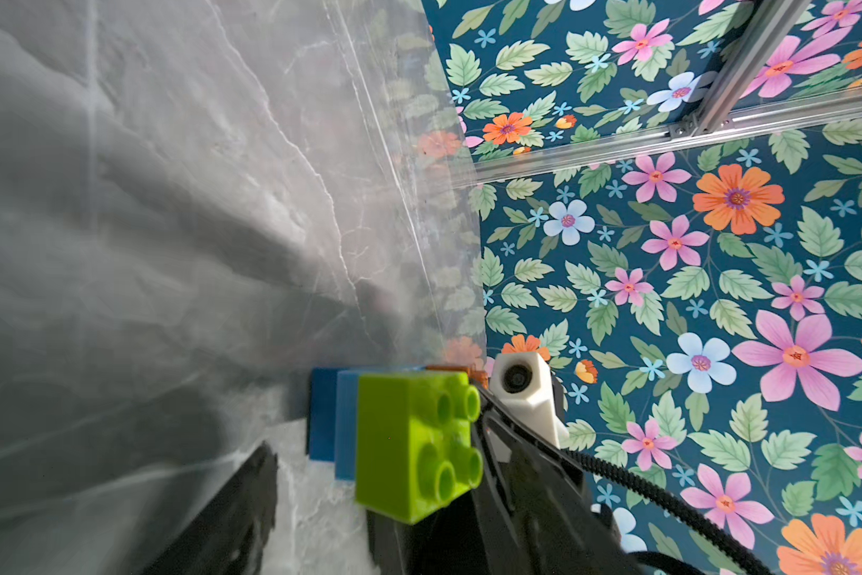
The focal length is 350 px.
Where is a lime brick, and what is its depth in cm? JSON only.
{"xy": [419, 461], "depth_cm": 8.4}
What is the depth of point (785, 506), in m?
0.515
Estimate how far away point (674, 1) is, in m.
0.432
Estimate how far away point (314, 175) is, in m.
0.157
